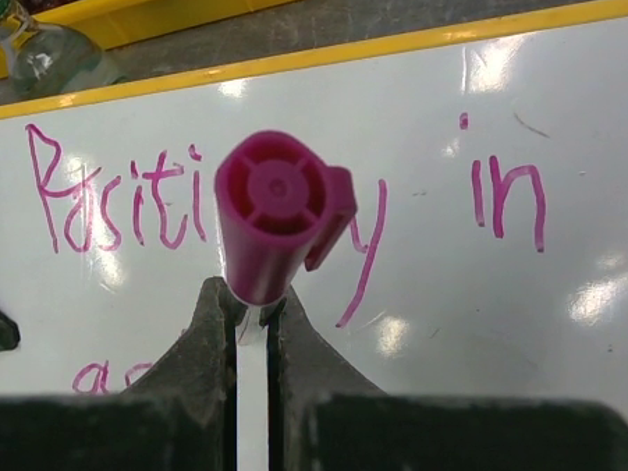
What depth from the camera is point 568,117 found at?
0.552 ft

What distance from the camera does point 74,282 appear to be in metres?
0.233

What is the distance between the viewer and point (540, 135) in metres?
0.171

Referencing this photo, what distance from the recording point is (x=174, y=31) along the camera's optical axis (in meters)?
0.484

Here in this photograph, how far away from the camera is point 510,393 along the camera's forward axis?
18.7cm

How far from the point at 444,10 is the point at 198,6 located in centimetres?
20.0

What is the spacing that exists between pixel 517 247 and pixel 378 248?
0.145 ft

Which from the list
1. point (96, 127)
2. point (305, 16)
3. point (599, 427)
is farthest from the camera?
point (305, 16)

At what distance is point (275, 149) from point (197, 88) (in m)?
0.153

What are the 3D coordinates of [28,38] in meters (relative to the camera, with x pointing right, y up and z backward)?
(-0.171, 0.119, -0.309)

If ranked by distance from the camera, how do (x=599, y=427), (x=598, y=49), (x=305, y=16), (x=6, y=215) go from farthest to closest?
(x=305, y=16) → (x=6, y=215) → (x=598, y=49) → (x=599, y=427)

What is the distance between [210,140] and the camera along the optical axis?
0.664ft

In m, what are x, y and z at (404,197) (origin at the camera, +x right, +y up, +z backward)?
(0.030, 0.013, -0.186)

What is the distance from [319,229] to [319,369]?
3.5 centimetres

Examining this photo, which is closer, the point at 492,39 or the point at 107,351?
the point at 492,39

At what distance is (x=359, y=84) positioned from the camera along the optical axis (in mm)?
184

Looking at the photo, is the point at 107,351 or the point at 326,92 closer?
the point at 326,92

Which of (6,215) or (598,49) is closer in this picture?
(598,49)

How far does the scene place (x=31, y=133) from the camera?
226 mm

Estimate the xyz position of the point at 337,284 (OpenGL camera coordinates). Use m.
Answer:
(0.008, -0.018, -0.198)

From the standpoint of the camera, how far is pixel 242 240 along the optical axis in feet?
0.215

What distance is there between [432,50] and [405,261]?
69mm

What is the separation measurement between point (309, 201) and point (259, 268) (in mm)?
16
